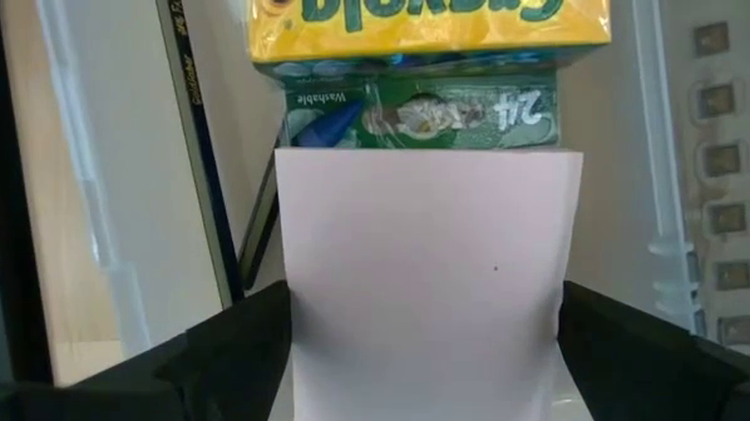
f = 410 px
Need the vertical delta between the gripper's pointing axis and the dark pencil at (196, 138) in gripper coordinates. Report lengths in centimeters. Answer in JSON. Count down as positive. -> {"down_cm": -3.9}
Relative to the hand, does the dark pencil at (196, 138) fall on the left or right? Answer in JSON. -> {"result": "left"}
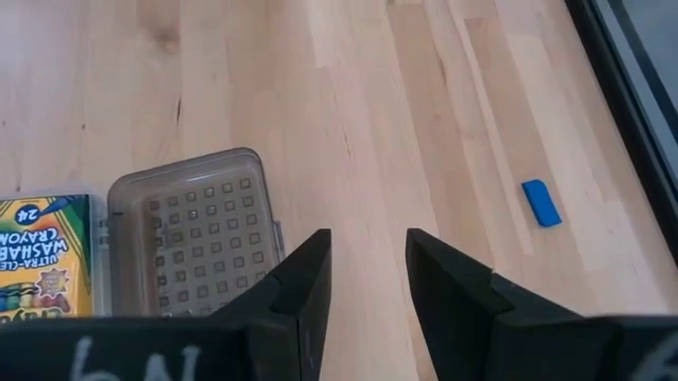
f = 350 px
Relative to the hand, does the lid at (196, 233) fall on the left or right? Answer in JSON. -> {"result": "left"}
